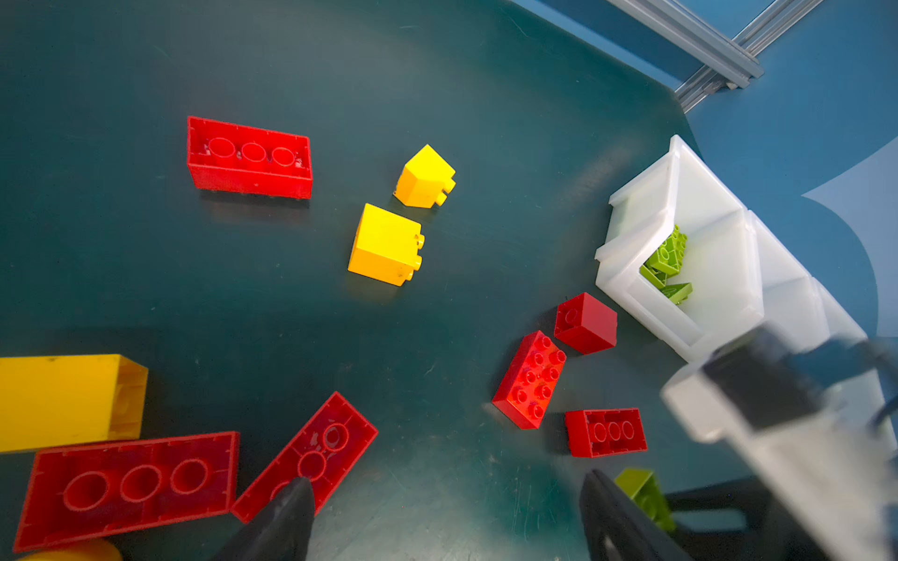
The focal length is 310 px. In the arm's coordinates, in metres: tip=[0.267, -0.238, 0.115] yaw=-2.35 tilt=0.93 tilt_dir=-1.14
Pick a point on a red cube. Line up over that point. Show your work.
Red cube: pixel (584, 320)
Spot straight below the gripper: (361, 465)
Gap right in the image ≈ 0.162 m
Gap up in the image ≈ 0.094 m
Image right, in the arm's axes = (cos(yaw), sin(yaw)) = (cos(-2.35), sin(-2.35)) = (-0.703, -0.711)
Image up, in the arm's axes = (-sin(yaw), cos(yaw)) = (0.711, -0.703)
Move = gap right × image right + gap up × image up = 0.162 × (-0.703, -0.711) + 0.094 × (0.711, -0.703) = (-0.047, -0.181) m
Target = tip + move = (0.267, -0.238) + (-0.047, -0.181) = (0.220, -0.419) m
Length of the move = √((-0.047)² + (-0.181)²) = 0.187 m
Already lined up (within 0.02 m)? 0.187 ≥ 0.02, so no
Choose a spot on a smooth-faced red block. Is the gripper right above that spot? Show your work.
Smooth-faced red block: pixel (241, 158)
Spot straight below the gripper: (361, 465)
Gap right in the image ≈ -0.090 m
Gap up in the image ≈ 0.157 m
Image right, in the arm's axes = (cos(yaw), sin(yaw)) = (cos(-2.35), sin(-2.35)) = (-0.703, -0.711)
Image up, in the arm's axes = (-sin(yaw), cos(yaw)) = (0.711, -0.703)
Move = gap right × image right + gap up × image up = -0.090 × (-0.703, -0.711) + 0.157 × (0.711, -0.703) = (0.175, -0.046) m
Target = tip + move = (0.267, -0.238) + (0.175, -0.046) = (0.442, -0.284) m
Length of the move = √(0.175² + (-0.046)²) = 0.181 m
Lined up (within 0.02 m)? 0.181 ≥ 0.02, so no
